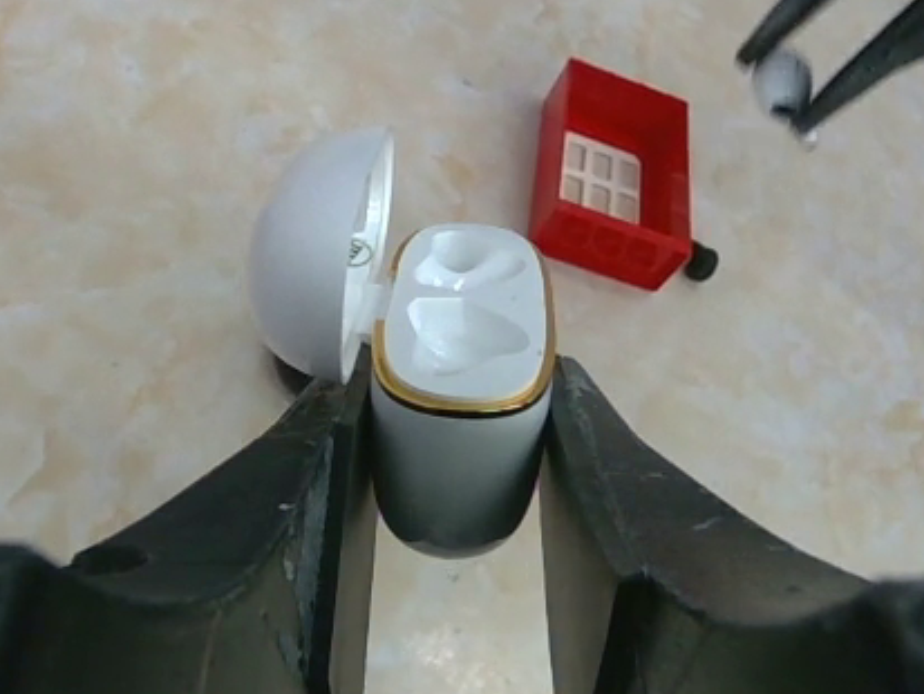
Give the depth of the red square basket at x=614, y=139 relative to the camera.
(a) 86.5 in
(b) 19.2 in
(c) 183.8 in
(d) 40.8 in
b
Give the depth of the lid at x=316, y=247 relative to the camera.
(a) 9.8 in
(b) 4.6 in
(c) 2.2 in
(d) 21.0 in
b
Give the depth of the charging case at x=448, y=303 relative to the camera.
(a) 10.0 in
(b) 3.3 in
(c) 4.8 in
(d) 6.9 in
c
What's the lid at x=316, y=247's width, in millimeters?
17 mm
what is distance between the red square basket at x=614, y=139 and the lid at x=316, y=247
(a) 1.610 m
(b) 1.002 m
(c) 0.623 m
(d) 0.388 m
d
